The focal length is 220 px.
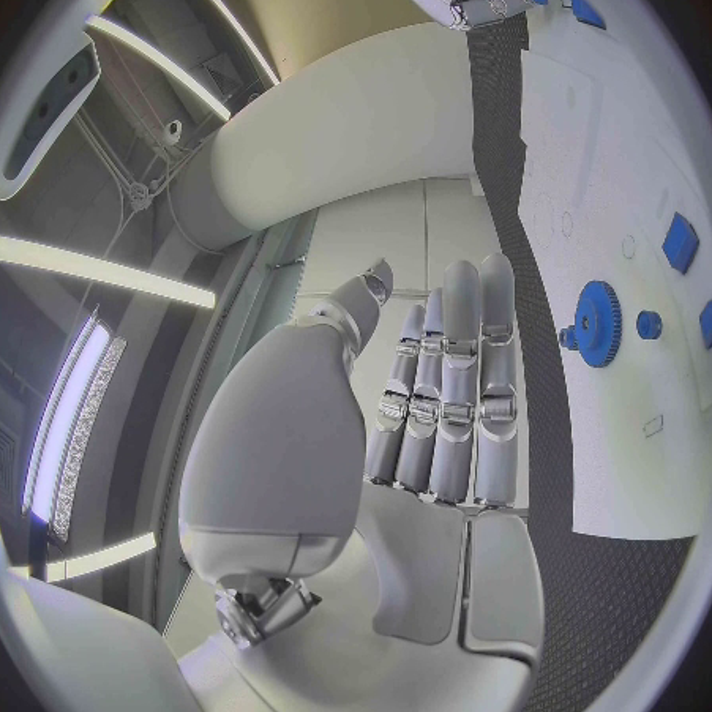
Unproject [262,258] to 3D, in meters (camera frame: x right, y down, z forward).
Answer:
(-1.017, -0.863, 2.142)

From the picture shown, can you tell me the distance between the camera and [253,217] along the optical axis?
152.8 centimetres

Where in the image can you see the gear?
(597, 322)

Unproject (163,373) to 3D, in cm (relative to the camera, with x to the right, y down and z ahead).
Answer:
(-149.0, 10.2, 126.9)

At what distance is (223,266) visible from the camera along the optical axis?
1.948 metres

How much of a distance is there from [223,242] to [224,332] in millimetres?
761

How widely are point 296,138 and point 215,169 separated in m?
0.702

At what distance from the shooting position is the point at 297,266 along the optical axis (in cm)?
206.5

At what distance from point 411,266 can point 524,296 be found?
107.6 cm

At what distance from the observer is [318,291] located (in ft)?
4.799

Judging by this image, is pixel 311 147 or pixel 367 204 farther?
pixel 367 204

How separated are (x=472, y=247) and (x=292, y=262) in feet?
5.522

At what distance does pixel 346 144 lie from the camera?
1.040m

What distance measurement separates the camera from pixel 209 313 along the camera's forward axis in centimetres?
156.4

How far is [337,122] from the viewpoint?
36.99 inches

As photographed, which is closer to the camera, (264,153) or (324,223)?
(264,153)

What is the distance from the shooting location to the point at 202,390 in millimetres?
1439

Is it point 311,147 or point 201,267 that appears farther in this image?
point 201,267
